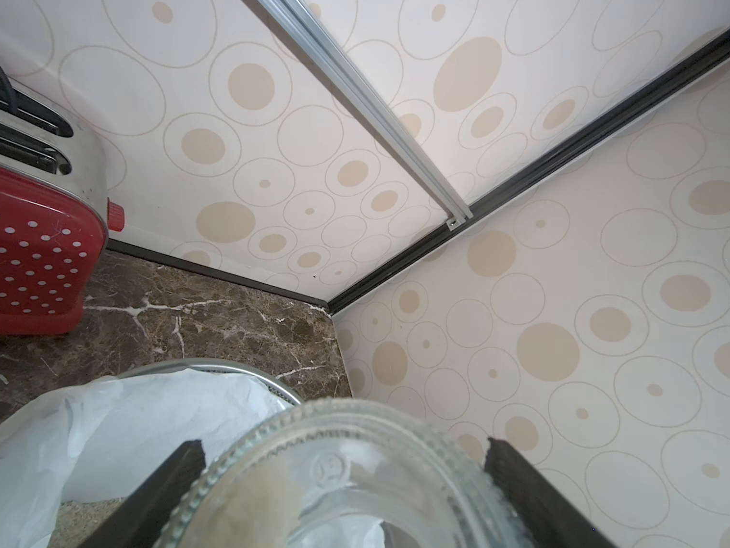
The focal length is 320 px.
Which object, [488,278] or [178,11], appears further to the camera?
[488,278]

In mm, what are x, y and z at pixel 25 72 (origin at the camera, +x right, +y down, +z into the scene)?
(-362, -201, 320)

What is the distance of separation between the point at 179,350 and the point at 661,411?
784 millimetres

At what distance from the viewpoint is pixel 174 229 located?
0.554 m

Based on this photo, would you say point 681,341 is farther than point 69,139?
Yes

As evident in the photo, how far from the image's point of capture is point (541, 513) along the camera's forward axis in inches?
2.64

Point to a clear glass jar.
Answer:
(336,487)

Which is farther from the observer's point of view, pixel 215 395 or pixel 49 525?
pixel 215 395

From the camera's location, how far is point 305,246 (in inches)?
28.26

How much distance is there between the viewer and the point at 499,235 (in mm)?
765

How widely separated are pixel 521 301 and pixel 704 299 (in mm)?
266

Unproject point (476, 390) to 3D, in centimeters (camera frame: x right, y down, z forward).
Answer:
(23.8, 23.5, 70.7)

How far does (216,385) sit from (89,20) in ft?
1.209

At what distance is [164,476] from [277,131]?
1.573ft

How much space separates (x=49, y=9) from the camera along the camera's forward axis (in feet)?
0.956

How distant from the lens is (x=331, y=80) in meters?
0.408

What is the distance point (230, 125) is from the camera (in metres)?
0.445

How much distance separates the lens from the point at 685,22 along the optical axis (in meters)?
0.563
